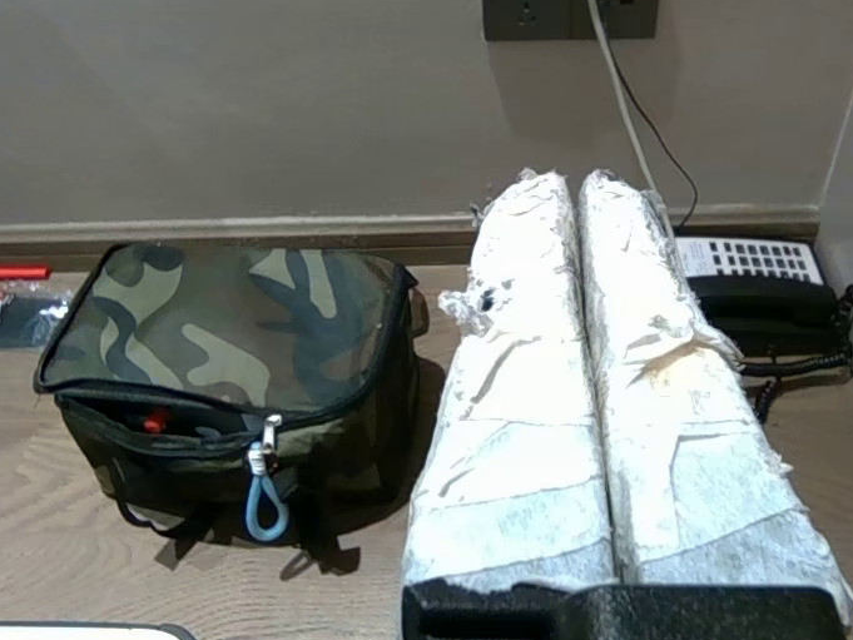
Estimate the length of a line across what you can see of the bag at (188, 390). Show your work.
Actual size ≈ 34.2 cm
Endpoints: (34, 383), (414, 402)
Size in the image = sqrt((414 - 34)^2 + (402 - 383)^2) = 380 px
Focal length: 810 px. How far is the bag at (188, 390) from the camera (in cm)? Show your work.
Distance = focal length * actual size / size in the image = 810 * 34.2 / 380 = 72.9 cm
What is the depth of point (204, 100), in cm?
89.2
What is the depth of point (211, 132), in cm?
92.0
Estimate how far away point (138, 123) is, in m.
0.911
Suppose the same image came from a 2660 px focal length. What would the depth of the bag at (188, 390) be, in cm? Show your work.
Distance = focal length * actual size / size in the image = 2660 * 34.2 / 380 = 239.4 cm
